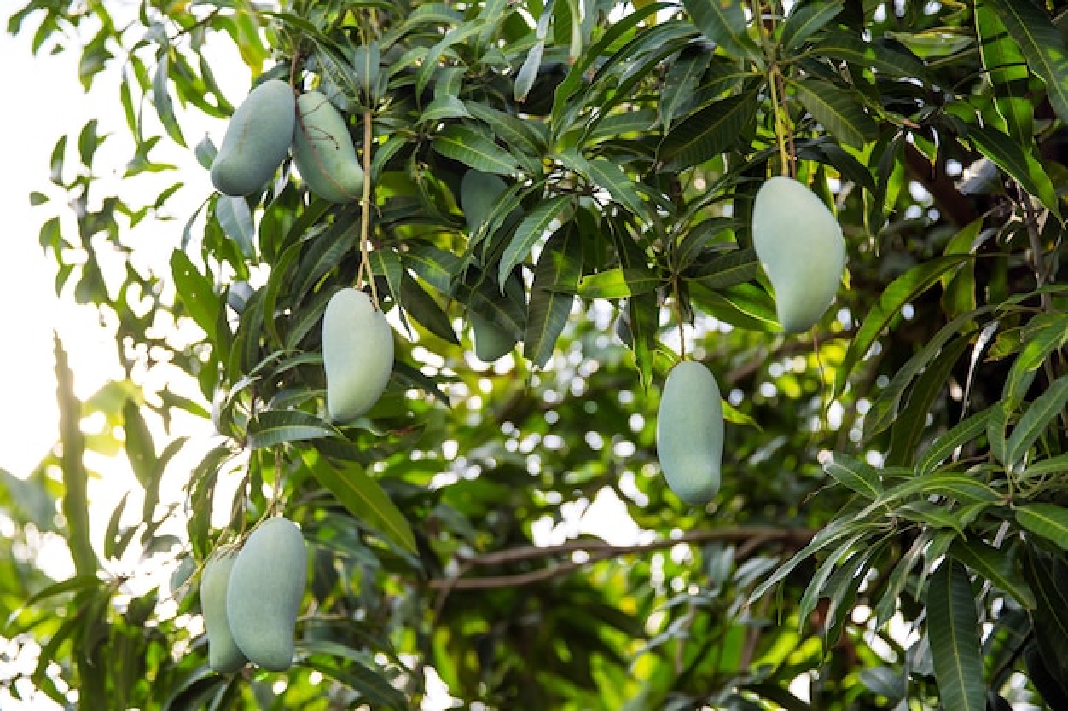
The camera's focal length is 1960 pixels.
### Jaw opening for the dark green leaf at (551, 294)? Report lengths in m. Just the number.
0.04

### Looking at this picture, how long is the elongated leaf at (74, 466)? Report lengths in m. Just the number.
0.32

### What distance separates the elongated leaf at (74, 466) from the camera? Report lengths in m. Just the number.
2.60

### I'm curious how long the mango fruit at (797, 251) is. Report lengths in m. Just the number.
0.11

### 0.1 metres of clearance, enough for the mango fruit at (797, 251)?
Yep

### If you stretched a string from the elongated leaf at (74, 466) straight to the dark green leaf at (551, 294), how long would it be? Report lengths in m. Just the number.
0.97

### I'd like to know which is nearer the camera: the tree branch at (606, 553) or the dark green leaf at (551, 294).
dark green leaf

